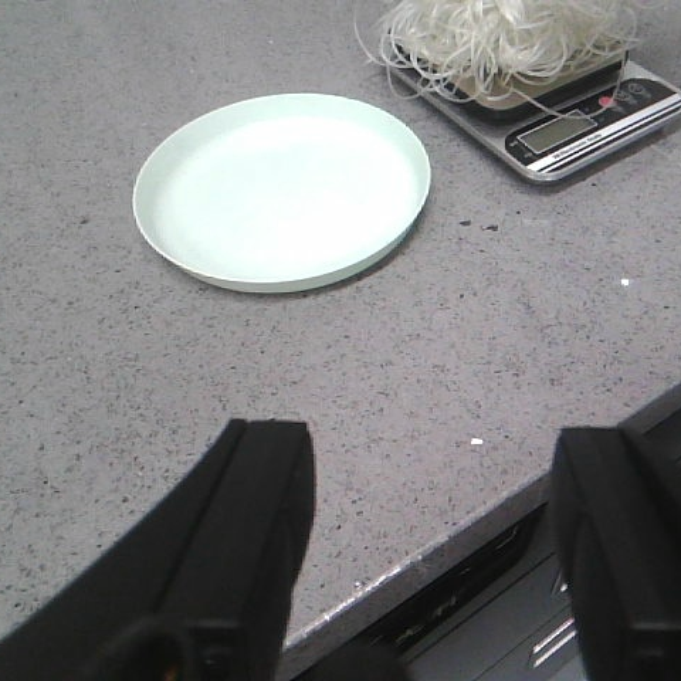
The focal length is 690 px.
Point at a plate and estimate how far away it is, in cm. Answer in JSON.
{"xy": [281, 192], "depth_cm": 45.5}
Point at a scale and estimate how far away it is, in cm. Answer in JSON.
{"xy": [622, 102], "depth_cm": 48.9}
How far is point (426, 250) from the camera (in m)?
0.42
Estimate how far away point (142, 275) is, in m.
0.41
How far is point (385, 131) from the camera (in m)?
0.48
